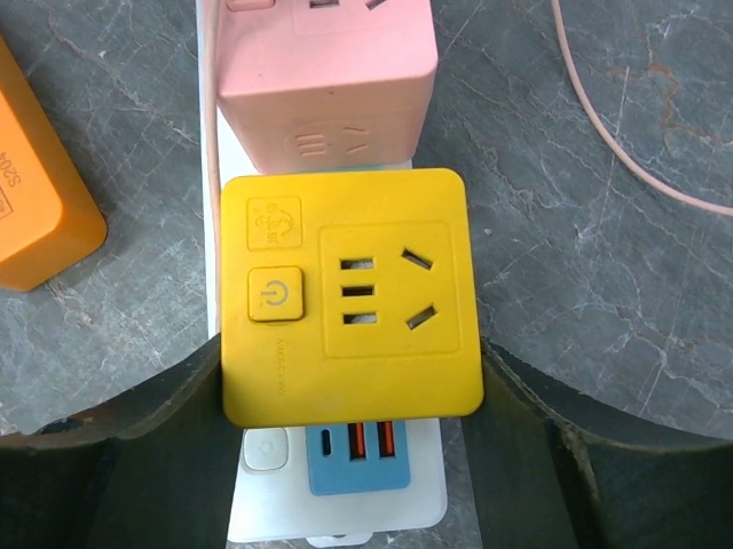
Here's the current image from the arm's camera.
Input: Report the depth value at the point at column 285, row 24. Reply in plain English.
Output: The camera is 0.125 metres from the point at column 285, row 24.
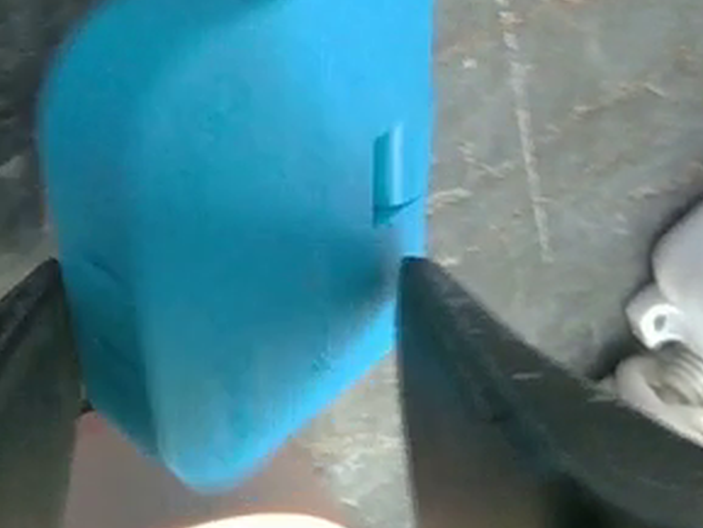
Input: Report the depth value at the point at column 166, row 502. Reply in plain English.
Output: The camera is 0.162 metres from the point at column 166, row 502.
